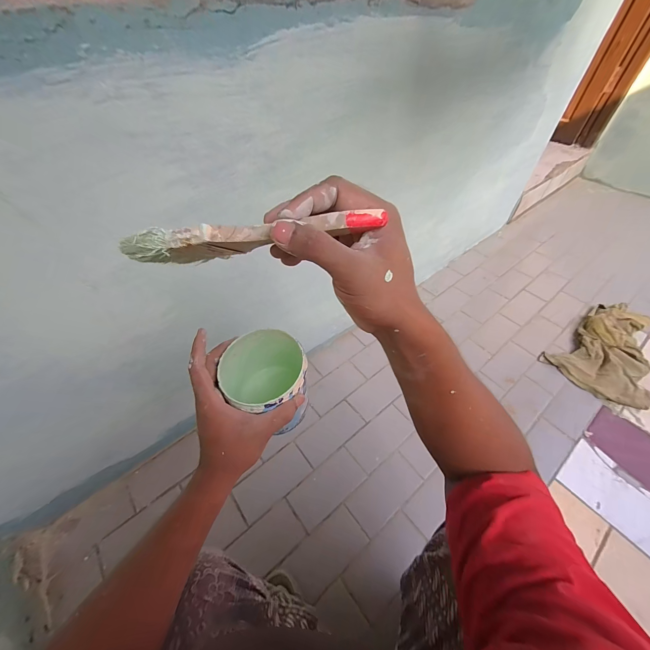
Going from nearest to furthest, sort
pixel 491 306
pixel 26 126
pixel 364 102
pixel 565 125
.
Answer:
pixel 26 126 < pixel 364 102 < pixel 491 306 < pixel 565 125

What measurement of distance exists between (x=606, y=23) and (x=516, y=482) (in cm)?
143.3

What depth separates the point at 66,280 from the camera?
42.1 centimetres

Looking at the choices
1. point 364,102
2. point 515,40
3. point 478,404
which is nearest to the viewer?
point 478,404

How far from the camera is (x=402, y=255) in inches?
8.00

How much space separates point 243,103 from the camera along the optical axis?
0.414 m

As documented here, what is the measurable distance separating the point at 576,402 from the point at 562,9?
1.064 metres

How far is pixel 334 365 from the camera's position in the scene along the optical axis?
95.9cm

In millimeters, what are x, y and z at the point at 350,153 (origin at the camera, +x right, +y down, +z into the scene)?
(52, -360, 582)

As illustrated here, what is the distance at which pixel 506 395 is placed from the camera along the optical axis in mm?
880

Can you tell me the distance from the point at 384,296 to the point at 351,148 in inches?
20.34

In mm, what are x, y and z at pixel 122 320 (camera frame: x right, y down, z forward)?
(-368, -9, 504)

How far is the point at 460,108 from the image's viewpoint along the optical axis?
690mm

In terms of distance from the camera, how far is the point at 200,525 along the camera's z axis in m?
0.295

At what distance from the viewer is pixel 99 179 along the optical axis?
35.3cm

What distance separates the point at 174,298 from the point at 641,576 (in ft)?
3.760

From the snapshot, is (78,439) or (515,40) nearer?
(78,439)

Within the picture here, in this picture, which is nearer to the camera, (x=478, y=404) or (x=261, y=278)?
(x=478, y=404)

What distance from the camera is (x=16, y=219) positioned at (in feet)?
1.156

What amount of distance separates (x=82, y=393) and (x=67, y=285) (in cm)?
23.9

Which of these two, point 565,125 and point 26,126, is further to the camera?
point 565,125

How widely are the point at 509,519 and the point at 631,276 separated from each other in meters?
1.535

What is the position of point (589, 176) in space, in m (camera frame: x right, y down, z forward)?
(1.617, -0.906, 1.696)
